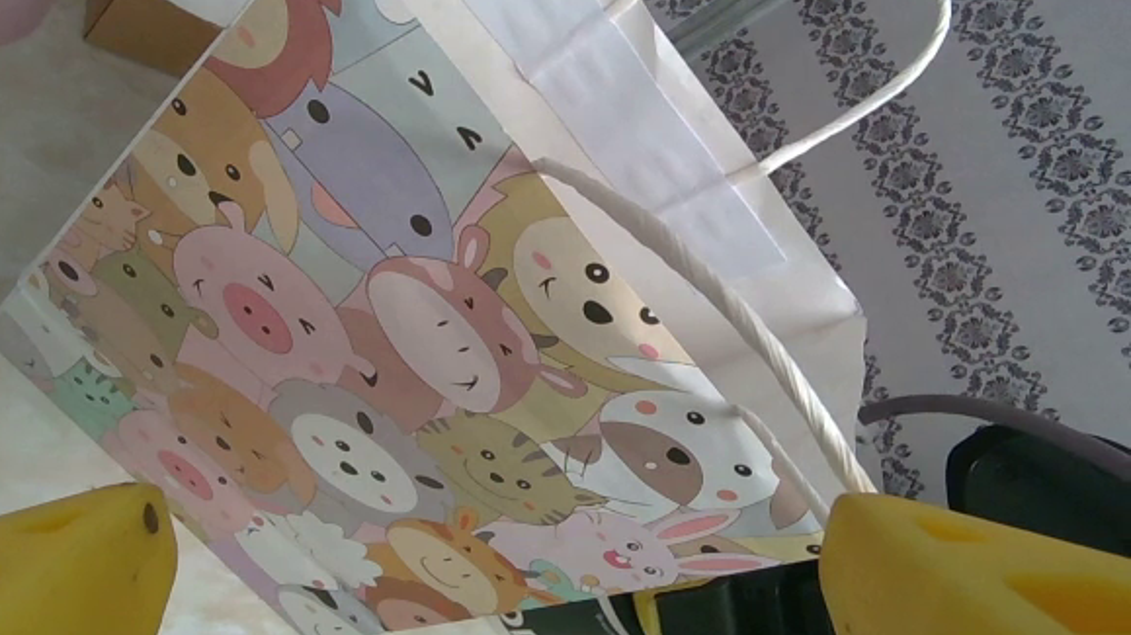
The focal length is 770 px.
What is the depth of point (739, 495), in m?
0.20
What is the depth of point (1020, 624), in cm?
6.2
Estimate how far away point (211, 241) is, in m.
0.22
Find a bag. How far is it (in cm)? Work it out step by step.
Pixel: (381, 358)
Endpoints: (214, 48), (765, 566)
Apparent size = sqrt((765 - 214)^2 + (566 - 48)^2) = 756 px
Actual size ≈ 20.4 cm
Depth = focal length * actual size / apparent size = 770 * 20.4 / 756 = 20.8 cm
